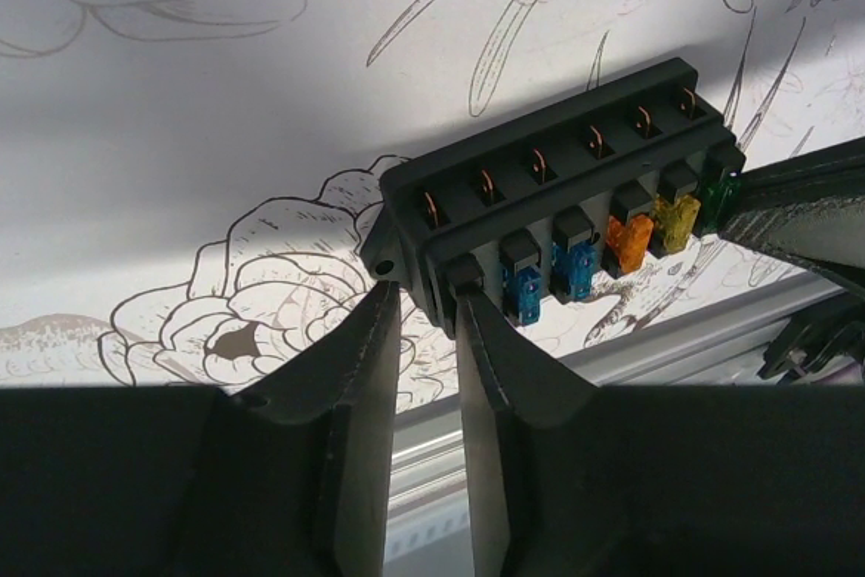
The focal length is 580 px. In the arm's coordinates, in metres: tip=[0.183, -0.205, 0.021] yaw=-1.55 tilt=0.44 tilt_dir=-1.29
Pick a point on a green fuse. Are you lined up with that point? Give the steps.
Green fuse: at (719, 196)
Spot straight below the gripper: (405, 288)
Gap right in the picture ≈ 0.085 m
Gap up in the picture ≈ 0.015 m
Picture right, in the arm's axes = (cos(yaw), sin(yaw)) = (cos(-1.55), sin(-1.55)) = (0.021, -1.000)
Picture up, in the arm's axes = (-sin(yaw), cos(yaw)) = (1.000, 0.021)
Move = gap right · picture right + gap up · picture up = 0.085 · (0.021, -1.000) + 0.015 · (1.000, 0.021) = (0.017, -0.085) m
New position = tip + move = (0.183, -0.205) + (0.017, -0.085) = (0.200, -0.290) m
Distance to move = √(0.017² + (-0.085)²) = 0.087 m
Lined up (within 0.02 m)? 0.087 ≥ 0.02, so no
